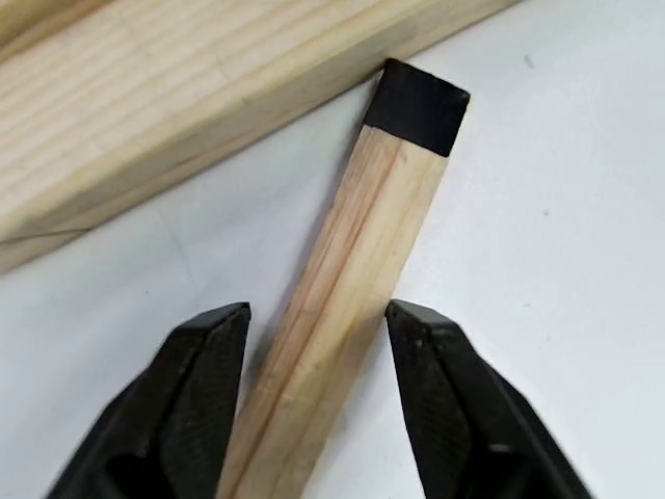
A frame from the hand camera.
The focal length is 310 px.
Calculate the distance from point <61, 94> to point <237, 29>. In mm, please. 47 mm
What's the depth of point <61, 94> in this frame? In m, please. 0.078 m
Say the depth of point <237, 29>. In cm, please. 7.7 cm
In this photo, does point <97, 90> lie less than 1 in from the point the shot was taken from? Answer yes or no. no
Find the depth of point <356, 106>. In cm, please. 10.8 cm
